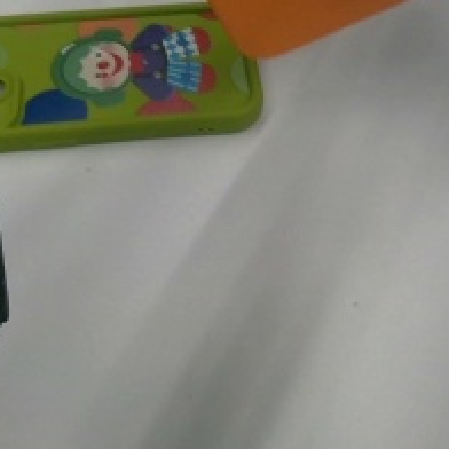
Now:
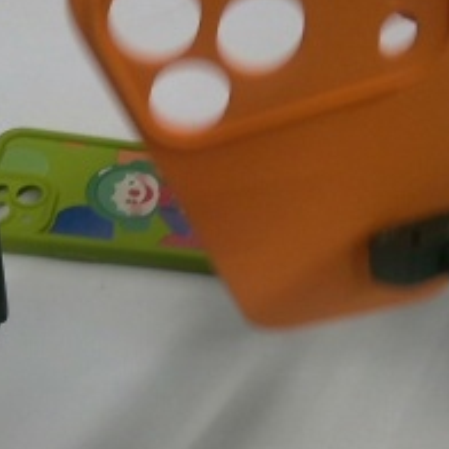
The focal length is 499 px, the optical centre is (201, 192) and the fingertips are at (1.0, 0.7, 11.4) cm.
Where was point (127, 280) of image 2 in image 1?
[113, 158]
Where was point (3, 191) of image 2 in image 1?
out of view
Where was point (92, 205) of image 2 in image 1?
[61, 87]
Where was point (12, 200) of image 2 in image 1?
out of view
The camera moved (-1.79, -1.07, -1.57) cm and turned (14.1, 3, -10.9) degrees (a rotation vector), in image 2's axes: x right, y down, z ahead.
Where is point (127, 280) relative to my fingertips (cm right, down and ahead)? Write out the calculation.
Same point in image 1: (113, 158)
Lens distortion: small
Corrected for the turn = (113, 158) rotated by (-14.1, -3, 10.9) degrees = (81, 262)
Shift in x = 81 - 127 = -46 px
Pixels from centre = 81 - 201 = -120 px
Depth = (focal length × move right - pixels from centre × move ahead) / shift = (499 × (-1.79) - (-120) × (-1.57)) / (-46) = (-893.21 - 188.4) / (-46) = -1081.61 / (-46) = 23.5 cm
Right of the camera = (x - centre x) × depth / focal length = (127 - 201) × 23.5 / 499 = -3.5 cm
Down from the camera = (y - centre y) × depth / focal length = (280 - 192) × 23.5 / 499 = 4.1 cm
Offset = (right, down, depth) - fingertips = (-3.5, 4.1, 23.5) - (1.0, 0.7, 11.4) = (-4.5, 3.4, 12.1) cm
Between the fingers? no
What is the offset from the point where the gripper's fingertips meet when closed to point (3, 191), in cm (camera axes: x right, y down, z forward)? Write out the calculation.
Same point in image 1: out of view, so can't triangulate
Estimated depth ≈ 25.0 cm
Right of the camera = (x - centre x) × depth / focal length = (3 - 201) × 25.0 / 499 = -9.9 cm
Down from the camera = (y - centre y) × depth / focal length = (191 - 192) × 25.0 / 499 = -0.1 cm
Offset = (right, down, depth) - fingertips = (-9.9, -0.1, 25.0) - (1.0, 0.7, 11.4) = (-10.9, -0.8, 13.6) cm
Between the fingers? no
